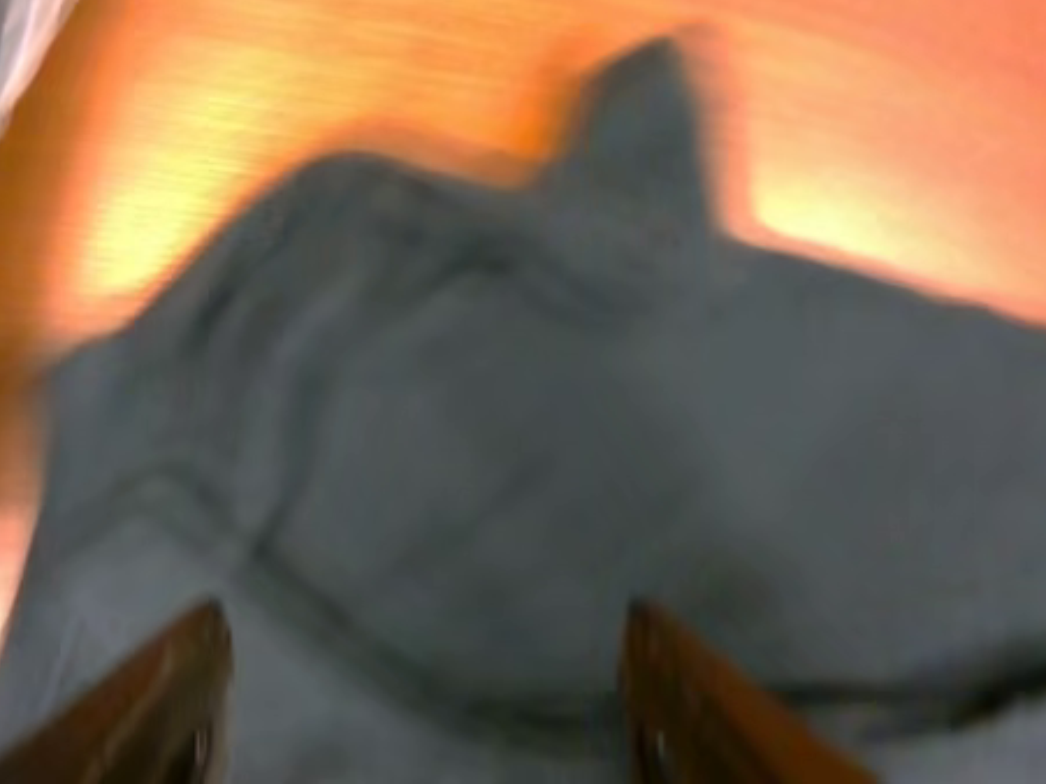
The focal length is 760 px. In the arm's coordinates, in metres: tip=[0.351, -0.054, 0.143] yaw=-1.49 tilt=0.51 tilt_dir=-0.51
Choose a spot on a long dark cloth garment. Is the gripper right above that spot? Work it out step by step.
Long dark cloth garment: pixel (481, 411)
Going straight down, the gripper lands at: (285, 455)
Gap right in the image ≈ 0.067 m
Gap up in the image ≈ 0.013 m
Image right, in the arm's axes = (cos(yaw), sin(yaw)) = (cos(-1.49), sin(-1.49)) = (0.081, -0.997)
Image up, in the arm's axes = (-sin(yaw), cos(yaw)) = (0.997, 0.081)
Move = gap right × image right + gap up × image up = 0.067 × (0.081, -0.997) + 0.013 × (0.997, 0.081) = (0.018, -0.066) m
Goal = tip + move = (0.351, -0.054) + (0.018, -0.066) = (0.369, -0.120) m
Length of the move = √(0.018² + (-0.066)²) = 0.068 m
Lined up (within 0.02 m)? 0.068 ≥ 0.02, so no
